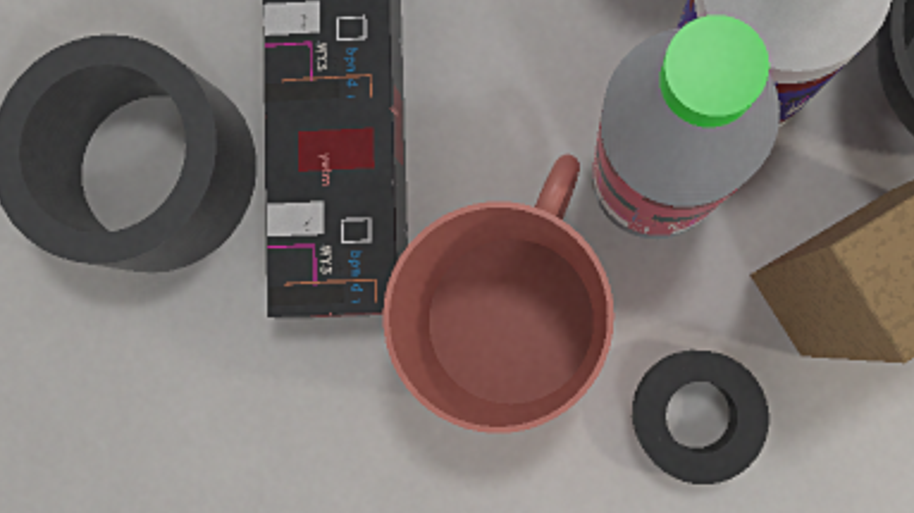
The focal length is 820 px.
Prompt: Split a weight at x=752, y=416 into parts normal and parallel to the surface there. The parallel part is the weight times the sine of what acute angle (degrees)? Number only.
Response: 0

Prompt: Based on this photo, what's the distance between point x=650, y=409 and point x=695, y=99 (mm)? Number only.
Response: 175

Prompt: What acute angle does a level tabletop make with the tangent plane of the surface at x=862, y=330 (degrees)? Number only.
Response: 90

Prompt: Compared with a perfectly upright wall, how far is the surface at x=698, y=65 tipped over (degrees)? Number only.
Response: 90

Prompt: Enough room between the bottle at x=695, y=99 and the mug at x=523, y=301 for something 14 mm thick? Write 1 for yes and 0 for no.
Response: 0

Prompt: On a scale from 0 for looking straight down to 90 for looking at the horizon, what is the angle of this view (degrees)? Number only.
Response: 9

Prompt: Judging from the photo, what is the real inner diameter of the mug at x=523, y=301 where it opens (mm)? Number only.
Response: 85

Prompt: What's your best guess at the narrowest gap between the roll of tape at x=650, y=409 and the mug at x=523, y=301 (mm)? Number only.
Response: 25

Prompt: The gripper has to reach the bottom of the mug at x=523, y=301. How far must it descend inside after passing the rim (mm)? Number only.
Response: 77

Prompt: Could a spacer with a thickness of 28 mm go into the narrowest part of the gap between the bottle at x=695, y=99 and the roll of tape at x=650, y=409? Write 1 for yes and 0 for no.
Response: 1

